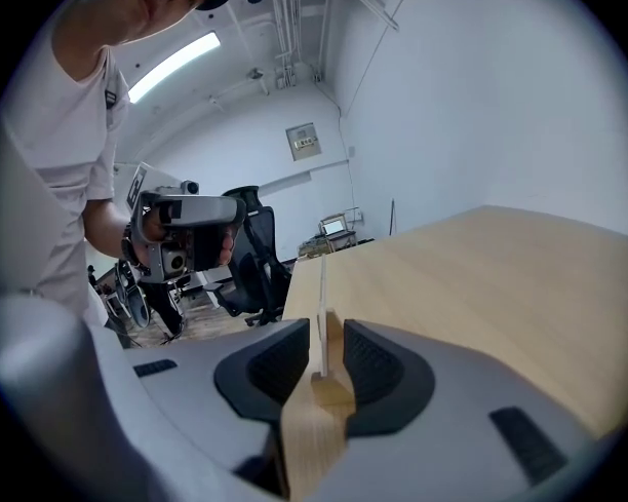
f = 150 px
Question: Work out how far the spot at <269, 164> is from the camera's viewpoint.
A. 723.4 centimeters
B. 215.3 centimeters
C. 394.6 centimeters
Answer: B. 215.3 centimeters

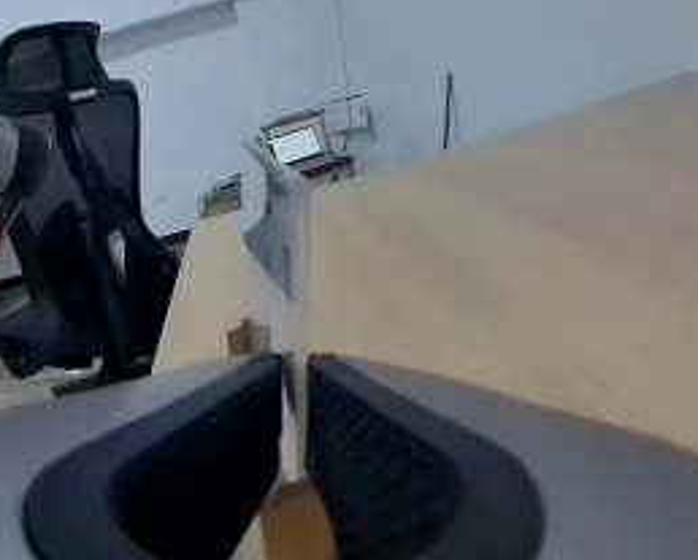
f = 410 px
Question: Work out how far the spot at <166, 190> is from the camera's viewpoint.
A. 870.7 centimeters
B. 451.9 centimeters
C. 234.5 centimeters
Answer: C. 234.5 centimeters

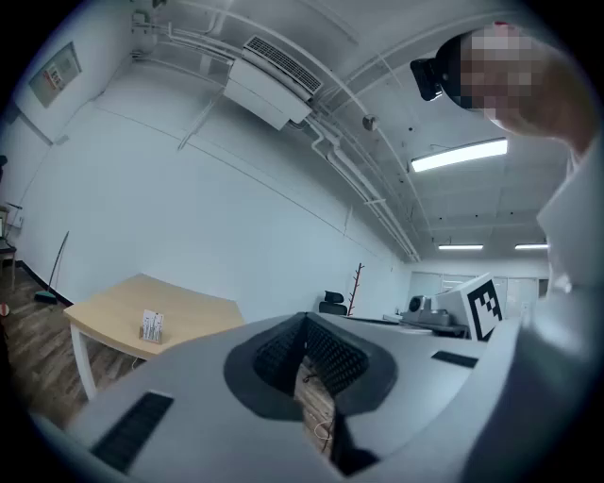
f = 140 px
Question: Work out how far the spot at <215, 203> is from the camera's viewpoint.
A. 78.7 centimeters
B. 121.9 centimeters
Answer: B. 121.9 centimeters

